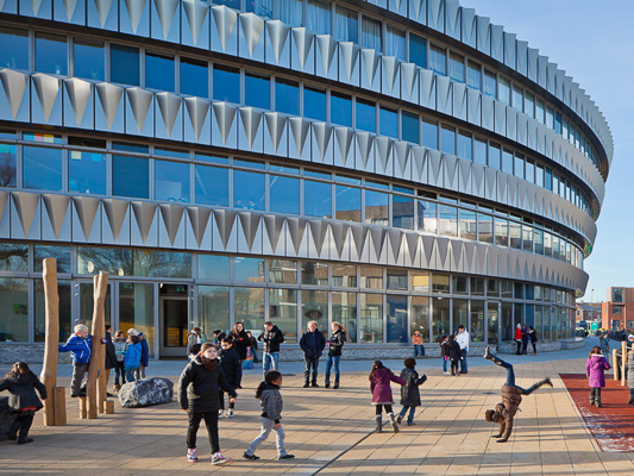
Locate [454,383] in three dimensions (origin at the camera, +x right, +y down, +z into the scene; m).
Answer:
(4.15, 4.38, 19.62)

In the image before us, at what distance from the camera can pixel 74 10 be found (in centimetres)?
2199

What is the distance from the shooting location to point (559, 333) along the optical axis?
43.5 meters

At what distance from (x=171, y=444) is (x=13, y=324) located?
14.2 metres

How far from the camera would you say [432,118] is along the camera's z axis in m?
30.7

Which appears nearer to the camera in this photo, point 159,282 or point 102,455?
point 102,455

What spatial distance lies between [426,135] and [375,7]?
622cm

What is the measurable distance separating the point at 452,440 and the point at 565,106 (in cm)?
3314

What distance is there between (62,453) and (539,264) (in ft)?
107

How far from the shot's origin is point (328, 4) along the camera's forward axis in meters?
27.6

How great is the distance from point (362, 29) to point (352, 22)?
537 millimetres

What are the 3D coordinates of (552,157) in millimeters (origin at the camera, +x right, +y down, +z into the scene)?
(13542, -4615, 37532)

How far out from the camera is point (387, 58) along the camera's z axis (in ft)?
92.6

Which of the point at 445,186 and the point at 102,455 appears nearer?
the point at 102,455

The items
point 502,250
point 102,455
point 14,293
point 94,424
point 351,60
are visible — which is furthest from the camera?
point 502,250

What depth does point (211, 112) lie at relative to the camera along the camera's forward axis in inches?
956

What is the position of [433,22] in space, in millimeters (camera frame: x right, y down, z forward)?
(5358, -9919, 30023)

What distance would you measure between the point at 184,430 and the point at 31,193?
44.3ft

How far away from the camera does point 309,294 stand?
1074 inches

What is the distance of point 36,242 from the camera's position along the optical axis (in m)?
22.3

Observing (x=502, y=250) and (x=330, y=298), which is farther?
(x=502, y=250)

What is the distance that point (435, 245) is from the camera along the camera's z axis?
100.0 feet

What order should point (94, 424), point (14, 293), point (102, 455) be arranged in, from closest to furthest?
point (102, 455) → point (94, 424) → point (14, 293)
